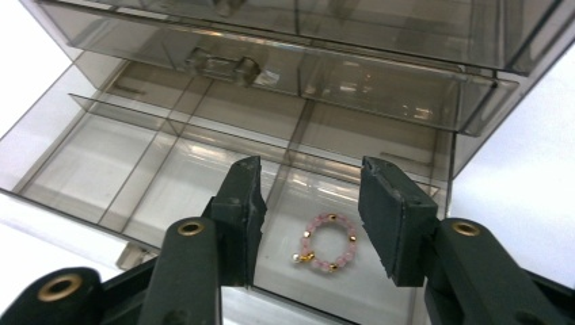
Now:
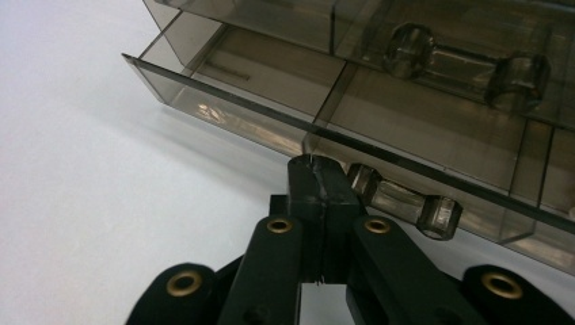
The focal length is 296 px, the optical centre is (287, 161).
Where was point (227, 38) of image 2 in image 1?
[130, 69]
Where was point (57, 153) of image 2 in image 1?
out of view
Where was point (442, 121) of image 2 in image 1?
[269, 108]
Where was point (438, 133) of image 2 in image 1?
[266, 115]
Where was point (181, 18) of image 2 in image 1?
[86, 55]
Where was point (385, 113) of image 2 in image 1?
[234, 106]
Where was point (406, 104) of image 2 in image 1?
[247, 100]
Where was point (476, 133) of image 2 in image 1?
[289, 113]
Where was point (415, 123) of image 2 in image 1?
[252, 111]
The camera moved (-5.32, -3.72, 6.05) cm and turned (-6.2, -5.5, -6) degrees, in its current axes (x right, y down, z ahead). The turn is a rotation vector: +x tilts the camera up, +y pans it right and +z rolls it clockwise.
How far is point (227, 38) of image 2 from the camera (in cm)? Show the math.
Match in image 1: (130, 69)
Lens distortion: small
Corrected for the turn = (130, 69) rotated by (6.2, 5.5, 6) degrees = (171, 23)
Shift in x = 171 − 227 = -56 px
Pixels from centre = 171 − 287 = -116 px
Depth = (focal length × move right − pixels from centre × move ahead) / shift = (296 × (-5.32) − (-116) × 6.05) / (-56) = (-1574.72 − (-701.8)) / (-56) = -872.92 / (-56) = 15.6 cm
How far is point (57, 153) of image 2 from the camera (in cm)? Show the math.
Match in image 1: out of view, so can't triangulate
Depth by eye ≈ 13.7 cm
